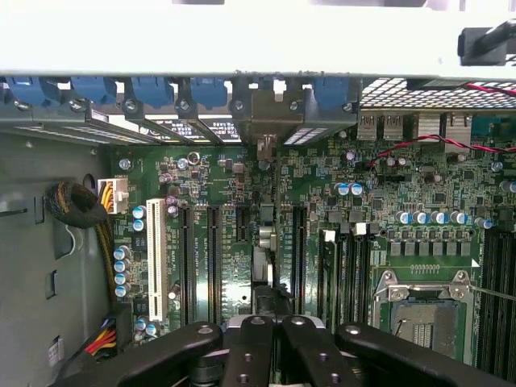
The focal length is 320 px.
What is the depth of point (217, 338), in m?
0.10
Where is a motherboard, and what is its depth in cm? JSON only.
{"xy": [376, 243], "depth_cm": 23.4}
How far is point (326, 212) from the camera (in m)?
0.23
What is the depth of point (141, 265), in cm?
23.2
